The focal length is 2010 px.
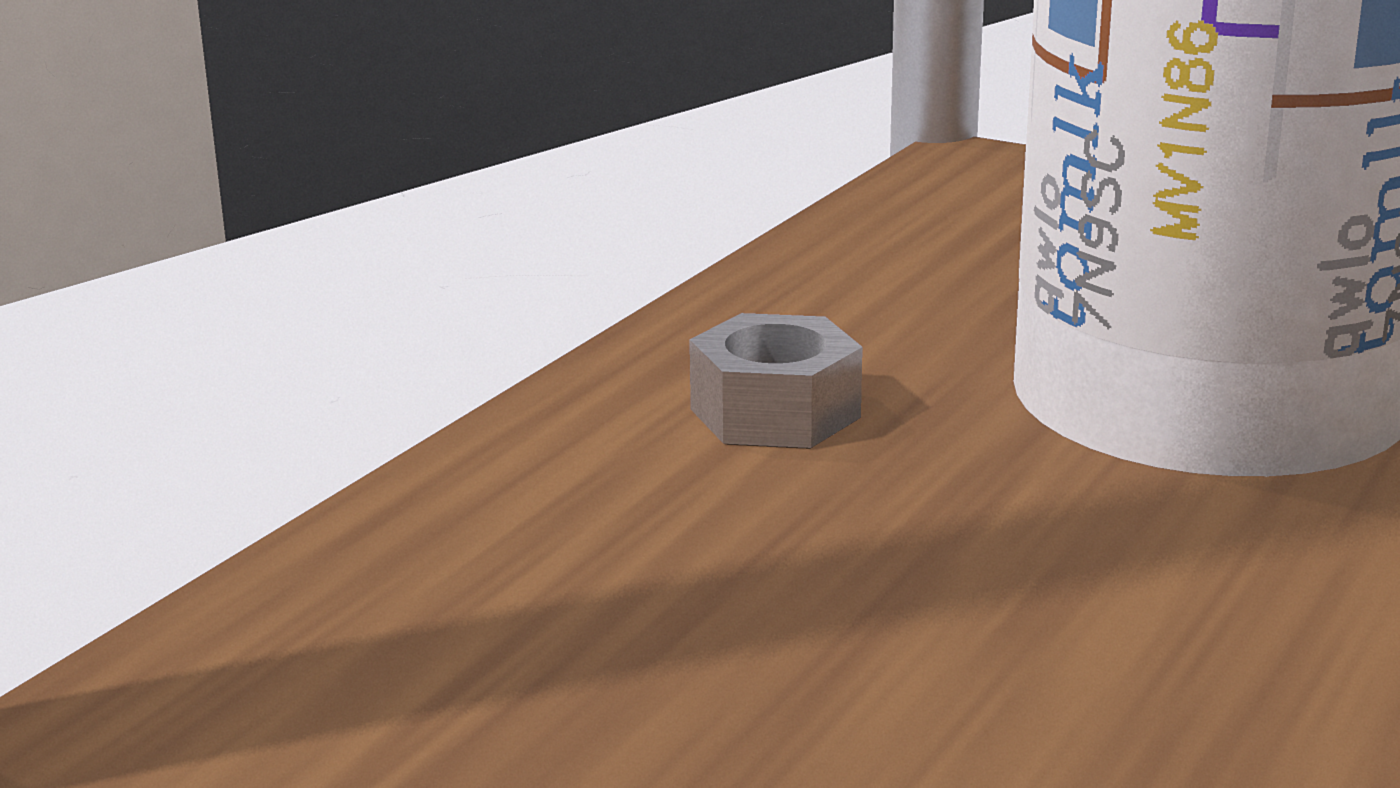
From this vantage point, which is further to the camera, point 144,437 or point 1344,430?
point 144,437

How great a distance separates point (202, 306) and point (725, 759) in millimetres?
180

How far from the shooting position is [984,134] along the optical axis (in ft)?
1.39

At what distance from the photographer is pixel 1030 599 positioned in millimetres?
218

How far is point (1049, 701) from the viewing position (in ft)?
0.66

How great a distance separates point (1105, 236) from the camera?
240 millimetres

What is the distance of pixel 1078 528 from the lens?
0.23m

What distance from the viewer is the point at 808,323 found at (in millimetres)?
263

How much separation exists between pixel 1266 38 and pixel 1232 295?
0.03m

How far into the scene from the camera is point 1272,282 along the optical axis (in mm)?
233

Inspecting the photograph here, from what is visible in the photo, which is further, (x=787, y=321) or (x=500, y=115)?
(x=500, y=115)

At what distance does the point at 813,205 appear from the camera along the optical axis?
1.104 ft

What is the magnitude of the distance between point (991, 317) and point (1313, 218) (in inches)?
2.66

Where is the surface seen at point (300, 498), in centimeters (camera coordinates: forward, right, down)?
(27.6, -5.5, 1.4)

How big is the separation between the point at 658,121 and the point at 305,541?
0.723ft

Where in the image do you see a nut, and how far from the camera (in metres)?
(775, 390), 0.249 metres

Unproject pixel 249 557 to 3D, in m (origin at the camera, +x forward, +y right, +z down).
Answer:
(0.229, -0.051, 0.019)

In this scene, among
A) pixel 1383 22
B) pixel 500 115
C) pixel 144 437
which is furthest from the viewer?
pixel 500 115
